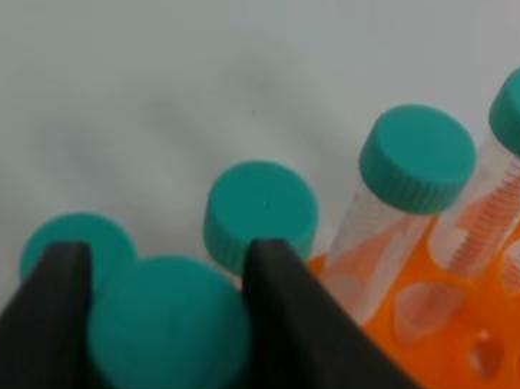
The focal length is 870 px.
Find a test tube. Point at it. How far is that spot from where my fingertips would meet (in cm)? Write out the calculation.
Where the fingertips would meet: pixel (170, 303), depth: about 12.4 cm
Test tube: pixel (169, 338), depth: about 10.2 cm
Forward = object depth - fingertip depth = 10.2 - 12.4 = -2.2 cm
Right of the fingertips: about -0.1 cm
Down from the fingertips: about -0.1 cm
Distance = sqrt(forward^2 + right^2 + down^2) = sqrt((-2.2)^2 + (-0.1)^2 + (-0.1)^2) = 2.2 cm
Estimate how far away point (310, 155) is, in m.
0.332
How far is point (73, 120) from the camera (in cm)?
33.6
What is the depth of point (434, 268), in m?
0.233
